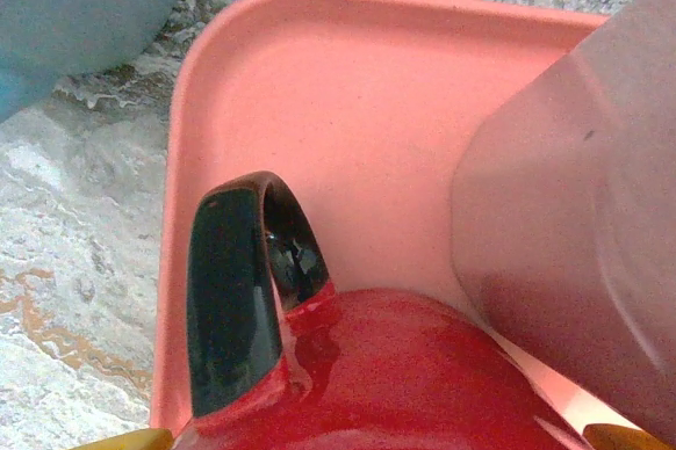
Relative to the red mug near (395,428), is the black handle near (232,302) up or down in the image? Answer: Up.
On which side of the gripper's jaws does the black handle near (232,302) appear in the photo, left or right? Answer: Left.
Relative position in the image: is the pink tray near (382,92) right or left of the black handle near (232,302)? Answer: Right.
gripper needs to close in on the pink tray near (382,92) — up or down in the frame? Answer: Up.
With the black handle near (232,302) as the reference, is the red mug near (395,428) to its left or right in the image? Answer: Right.
